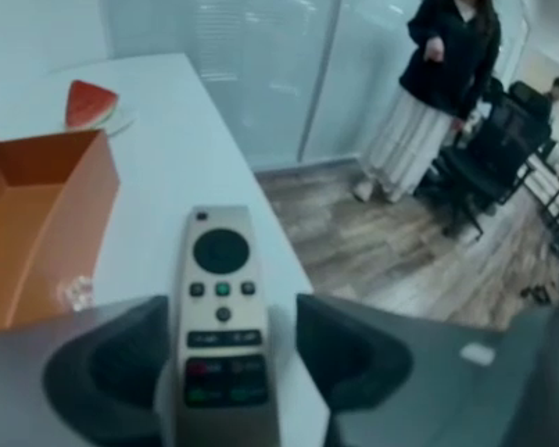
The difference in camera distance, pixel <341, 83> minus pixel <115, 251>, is 1015 mm.
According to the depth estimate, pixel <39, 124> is 177 mm from the camera.
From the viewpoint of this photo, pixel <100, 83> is 310 mm away.
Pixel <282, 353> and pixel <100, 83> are 609 mm apart.
